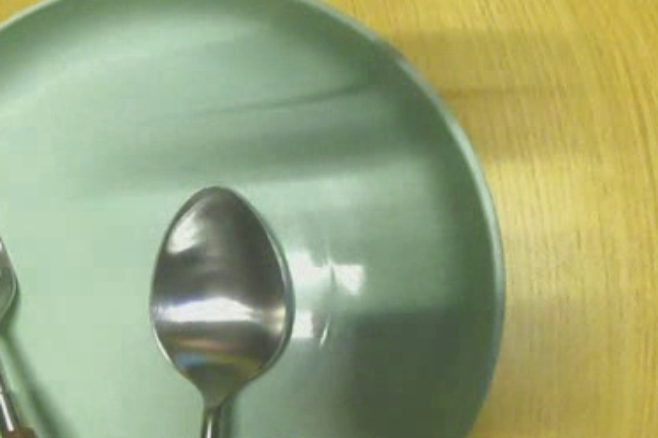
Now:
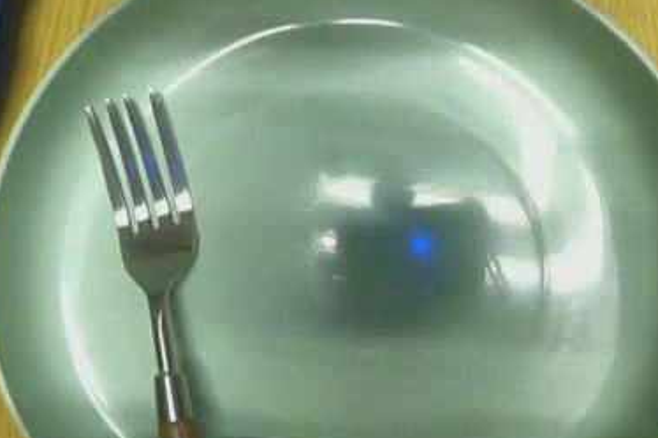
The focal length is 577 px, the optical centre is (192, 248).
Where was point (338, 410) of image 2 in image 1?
[167, 416]
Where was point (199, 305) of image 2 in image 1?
[32, 337]
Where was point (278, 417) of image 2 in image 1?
[123, 430]
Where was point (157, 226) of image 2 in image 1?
out of view
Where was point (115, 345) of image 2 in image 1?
out of view
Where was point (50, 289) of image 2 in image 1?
out of view
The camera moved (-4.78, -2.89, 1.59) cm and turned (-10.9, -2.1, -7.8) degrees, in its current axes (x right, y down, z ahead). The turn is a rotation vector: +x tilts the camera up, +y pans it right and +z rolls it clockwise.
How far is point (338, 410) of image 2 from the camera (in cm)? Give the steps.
Match in image 1: (167, 416)
Lens distortion: too large to triangulate
Estimated depth ≈ 15.3 cm
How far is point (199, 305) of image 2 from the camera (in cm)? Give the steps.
Match in image 1: (32, 337)
Lens distortion: too large to triangulate
Estimated depth ≈ 16.7 cm
